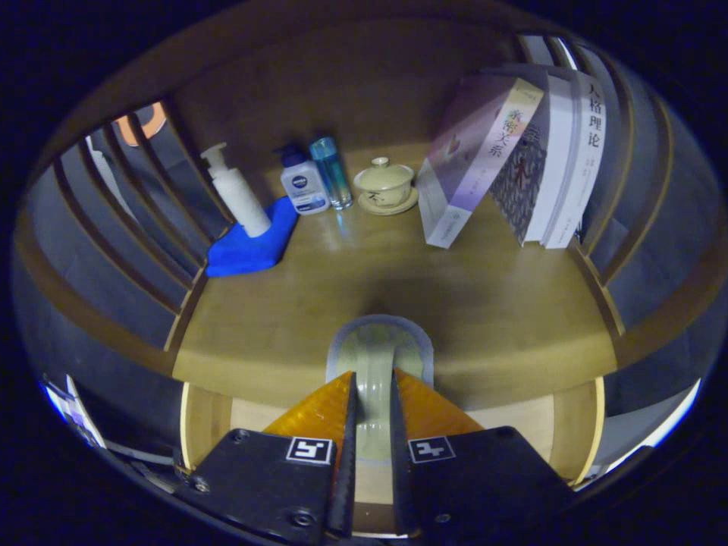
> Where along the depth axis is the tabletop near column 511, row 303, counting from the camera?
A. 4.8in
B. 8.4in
B. 8.4in
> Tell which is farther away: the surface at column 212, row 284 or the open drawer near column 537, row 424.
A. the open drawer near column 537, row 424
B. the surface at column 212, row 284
B. the surface at column 212, row 284
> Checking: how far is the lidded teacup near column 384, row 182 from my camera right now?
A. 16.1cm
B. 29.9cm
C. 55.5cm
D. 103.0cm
B. 29.9cm
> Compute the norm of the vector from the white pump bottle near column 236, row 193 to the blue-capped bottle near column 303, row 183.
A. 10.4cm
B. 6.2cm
A. 10.4cm
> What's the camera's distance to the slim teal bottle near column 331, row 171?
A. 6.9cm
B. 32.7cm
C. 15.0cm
B. 32.7cm
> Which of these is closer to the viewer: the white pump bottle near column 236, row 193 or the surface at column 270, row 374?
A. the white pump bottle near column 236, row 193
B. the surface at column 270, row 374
B. the surface at column 270, row 374
